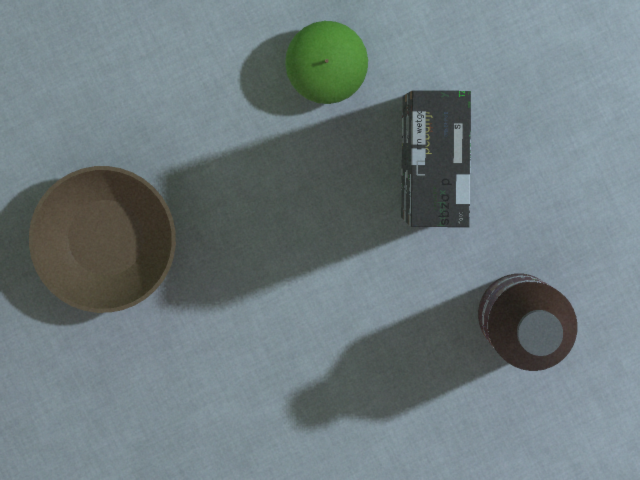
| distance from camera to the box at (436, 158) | 160 centimeters |
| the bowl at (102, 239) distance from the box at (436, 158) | 31 centimeters |
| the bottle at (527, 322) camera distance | 162 centimeters |
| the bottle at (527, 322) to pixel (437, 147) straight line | 13 centimeters |
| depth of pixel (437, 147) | 160 centimeters |
